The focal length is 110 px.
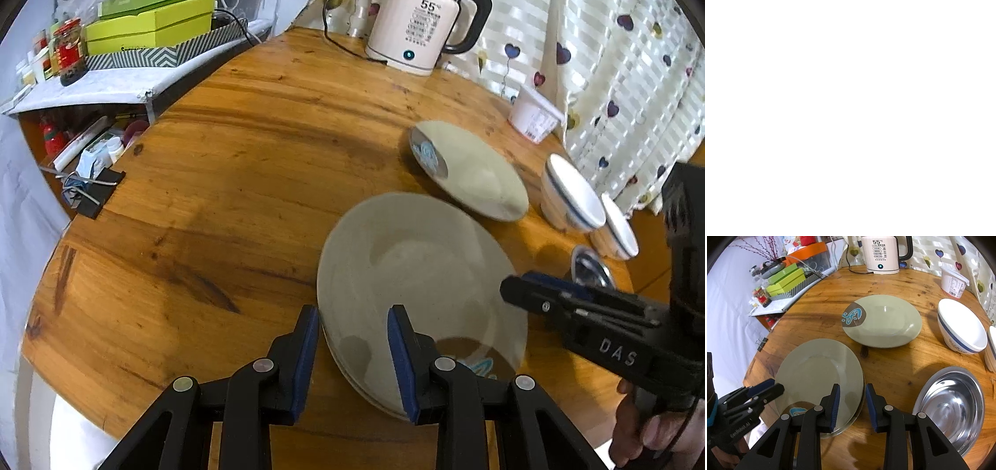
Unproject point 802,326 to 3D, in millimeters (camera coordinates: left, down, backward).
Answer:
(122, -79, -252)

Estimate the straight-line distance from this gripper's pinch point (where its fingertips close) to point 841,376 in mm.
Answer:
24

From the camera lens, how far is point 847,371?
0.468 feet

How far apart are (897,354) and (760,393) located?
0.678ft

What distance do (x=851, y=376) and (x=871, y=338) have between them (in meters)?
0.07

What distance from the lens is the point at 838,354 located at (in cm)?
15.6

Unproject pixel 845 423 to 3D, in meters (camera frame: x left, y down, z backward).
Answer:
(0.007, 0.073, -0.109)

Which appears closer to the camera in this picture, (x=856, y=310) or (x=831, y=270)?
(x=856, y=310)

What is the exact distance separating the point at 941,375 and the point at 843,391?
12.2cm

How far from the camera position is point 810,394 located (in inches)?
5.68

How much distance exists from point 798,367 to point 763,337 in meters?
1.09

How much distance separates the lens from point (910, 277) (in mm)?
298

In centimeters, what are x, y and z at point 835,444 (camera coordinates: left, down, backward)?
(2.2, 11.8, -11.7)

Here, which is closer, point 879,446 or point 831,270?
point 879,446

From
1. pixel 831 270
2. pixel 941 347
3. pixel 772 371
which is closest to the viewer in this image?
pixel 941 347

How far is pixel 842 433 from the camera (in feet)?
0.41

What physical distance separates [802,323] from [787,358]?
0.424 ft

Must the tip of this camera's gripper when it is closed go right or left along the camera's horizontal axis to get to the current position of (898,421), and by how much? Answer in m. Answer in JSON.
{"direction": "right", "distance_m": 0.030}

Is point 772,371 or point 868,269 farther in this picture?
point 868,269

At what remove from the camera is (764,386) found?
140 mm

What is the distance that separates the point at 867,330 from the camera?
0.18 m

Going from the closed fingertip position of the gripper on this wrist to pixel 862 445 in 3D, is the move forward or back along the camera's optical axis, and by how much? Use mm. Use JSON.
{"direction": "back", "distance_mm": 18}

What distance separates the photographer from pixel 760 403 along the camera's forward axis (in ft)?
0.31

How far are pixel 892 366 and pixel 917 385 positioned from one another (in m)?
0.05

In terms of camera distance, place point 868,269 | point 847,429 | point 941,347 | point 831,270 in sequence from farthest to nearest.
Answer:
point 831,270, point 868,269, point 941,347, point 847,429

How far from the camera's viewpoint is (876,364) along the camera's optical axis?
16.3cm

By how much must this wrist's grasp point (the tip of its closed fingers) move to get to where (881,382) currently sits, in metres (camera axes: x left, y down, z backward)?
(-0.041, -0.003, -0.019)
